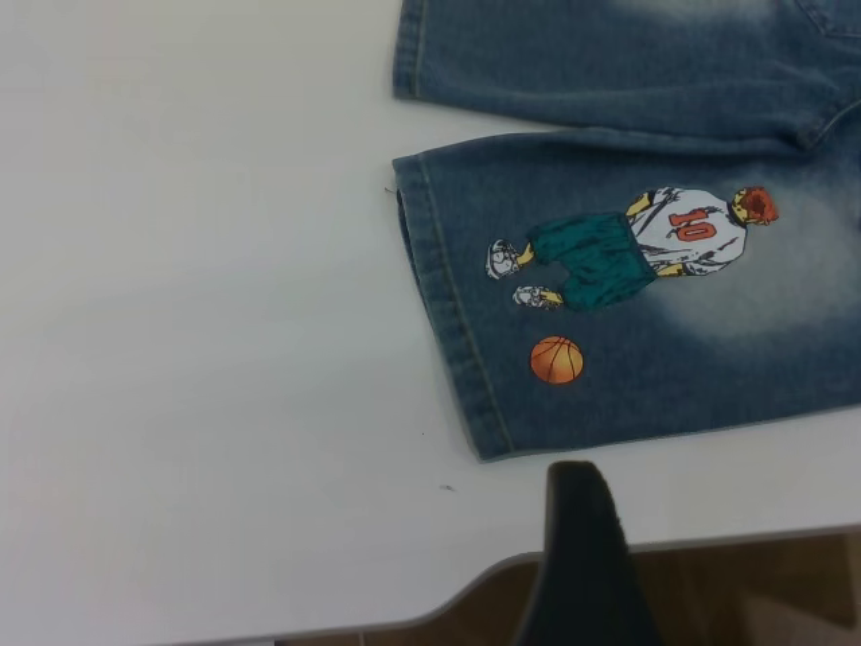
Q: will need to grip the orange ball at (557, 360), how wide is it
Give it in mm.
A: 27 millimetres
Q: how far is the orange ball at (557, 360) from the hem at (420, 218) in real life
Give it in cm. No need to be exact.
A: 12 centimetres
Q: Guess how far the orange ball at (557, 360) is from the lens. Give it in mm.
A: 429 millimetres
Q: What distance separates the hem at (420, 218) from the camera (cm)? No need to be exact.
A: 48 centimetres
